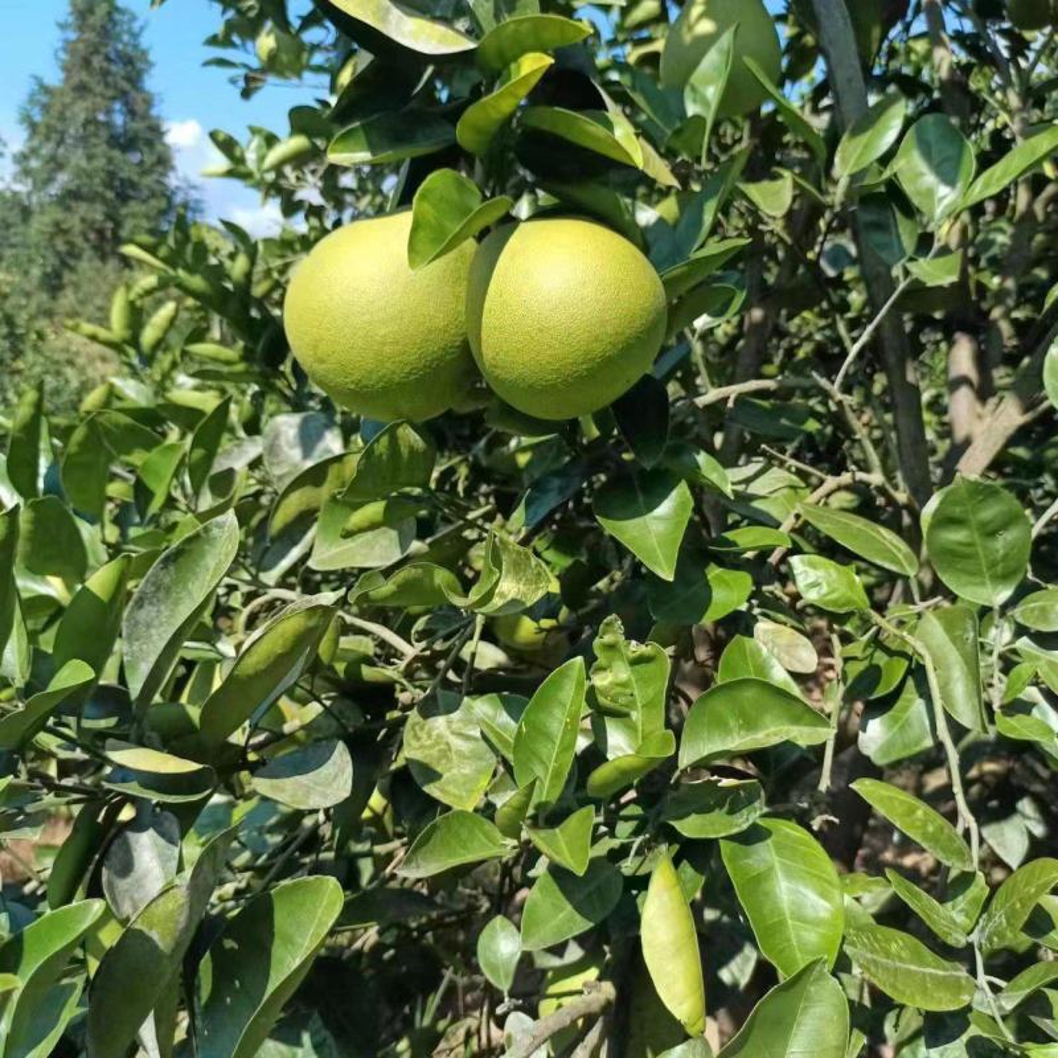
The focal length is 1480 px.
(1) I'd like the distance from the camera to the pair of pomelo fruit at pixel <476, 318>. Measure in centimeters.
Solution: 94.6 cm.
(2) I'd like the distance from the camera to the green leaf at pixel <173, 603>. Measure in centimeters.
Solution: 92.7 cm.
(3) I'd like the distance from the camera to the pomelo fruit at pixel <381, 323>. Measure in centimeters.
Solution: 95.0 cm.
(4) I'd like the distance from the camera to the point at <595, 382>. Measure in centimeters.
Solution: 93.9 cm.
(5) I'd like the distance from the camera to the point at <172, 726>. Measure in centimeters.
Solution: 95.6 cm.
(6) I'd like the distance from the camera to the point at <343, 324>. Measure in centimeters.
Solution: 96.0 cm.
